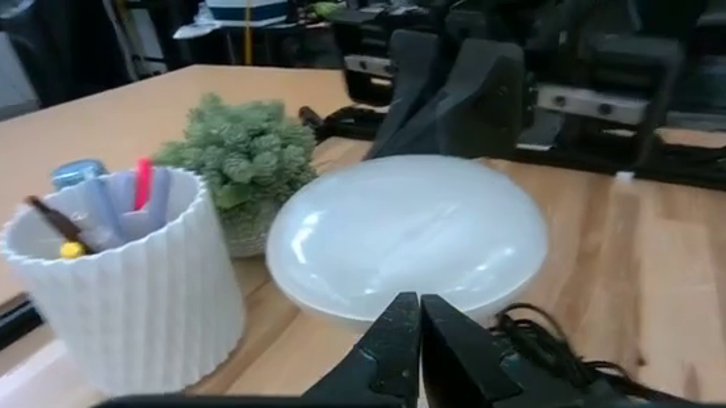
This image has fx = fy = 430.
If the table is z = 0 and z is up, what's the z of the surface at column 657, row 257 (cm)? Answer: 0.0 centimetres.
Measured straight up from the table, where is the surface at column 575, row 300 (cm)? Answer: 0.0 centimetres.
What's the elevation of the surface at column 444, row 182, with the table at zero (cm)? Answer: 16.3 centimetres.
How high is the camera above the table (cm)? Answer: 24.0 centimetres.
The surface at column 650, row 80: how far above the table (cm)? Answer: 18.8 centimetres.
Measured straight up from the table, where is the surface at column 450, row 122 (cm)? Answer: 17.2 centimetres.
